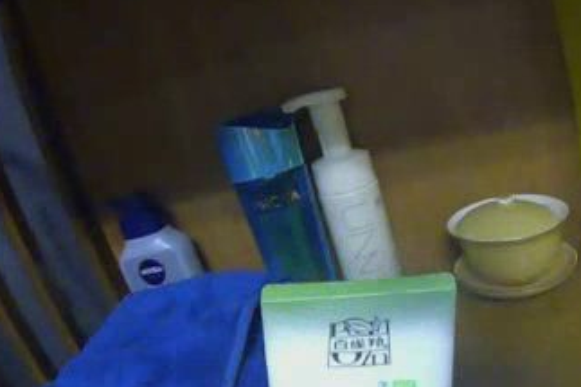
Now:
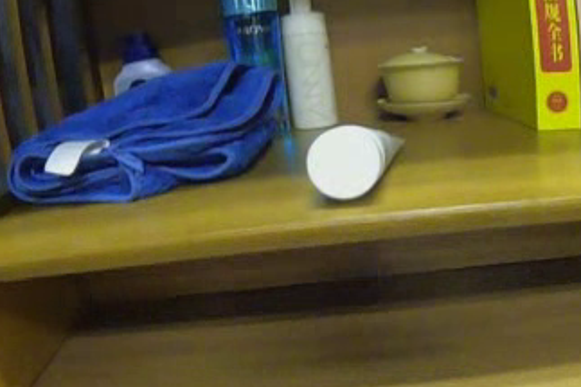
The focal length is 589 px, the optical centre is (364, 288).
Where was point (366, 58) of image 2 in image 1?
[431, 204]
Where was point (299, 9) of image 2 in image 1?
[335, 152]
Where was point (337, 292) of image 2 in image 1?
out of view
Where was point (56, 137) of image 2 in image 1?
out of view
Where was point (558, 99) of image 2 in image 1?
out of view
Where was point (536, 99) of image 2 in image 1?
out of view
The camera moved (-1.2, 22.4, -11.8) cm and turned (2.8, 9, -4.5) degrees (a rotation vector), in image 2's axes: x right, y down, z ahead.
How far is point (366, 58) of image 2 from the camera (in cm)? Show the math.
Match in image 1: (431, 204)
Lens distortion: too large to triangulate
Depth by eye ≈ 58.9 cm
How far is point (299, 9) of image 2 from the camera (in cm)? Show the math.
Match in image 1: (335, 152)
Lens distortion: too large to triangulate
Depth by eye ≈ 52.9 cm
